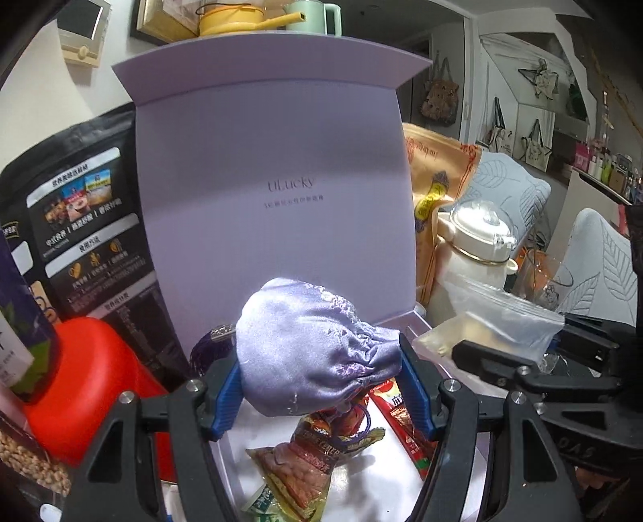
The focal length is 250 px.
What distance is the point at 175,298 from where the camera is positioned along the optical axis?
15.9cm

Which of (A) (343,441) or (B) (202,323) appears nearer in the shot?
(A) (343,441)

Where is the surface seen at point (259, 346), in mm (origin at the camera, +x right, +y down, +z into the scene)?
(-23, 29, 89)

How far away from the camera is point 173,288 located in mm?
157

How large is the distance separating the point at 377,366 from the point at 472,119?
1984mm

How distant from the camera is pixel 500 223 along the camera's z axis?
0.208 m

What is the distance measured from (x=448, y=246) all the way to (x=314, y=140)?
0.170 metres

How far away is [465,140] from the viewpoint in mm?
1405

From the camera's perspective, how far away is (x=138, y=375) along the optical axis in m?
0.105

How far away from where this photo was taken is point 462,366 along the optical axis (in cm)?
11.7

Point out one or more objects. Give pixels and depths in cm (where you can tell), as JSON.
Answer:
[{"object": "red container", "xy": [93, 382]}, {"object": "lilac satin drawstring pouch", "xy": [310, 349], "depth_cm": 8.3}, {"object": "open lavender box", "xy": [273, 193], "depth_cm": 16.7}]

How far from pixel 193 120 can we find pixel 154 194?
0.193 feet

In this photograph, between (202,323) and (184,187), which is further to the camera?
(202,323)

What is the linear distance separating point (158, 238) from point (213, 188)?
5.3 centimetres

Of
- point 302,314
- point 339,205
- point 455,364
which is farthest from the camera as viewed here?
point 339,205

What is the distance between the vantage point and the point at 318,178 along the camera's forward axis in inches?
6.92

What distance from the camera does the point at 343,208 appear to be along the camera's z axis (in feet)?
0.618

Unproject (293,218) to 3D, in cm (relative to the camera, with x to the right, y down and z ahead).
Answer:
(-1.9, -3.9, 17.7)
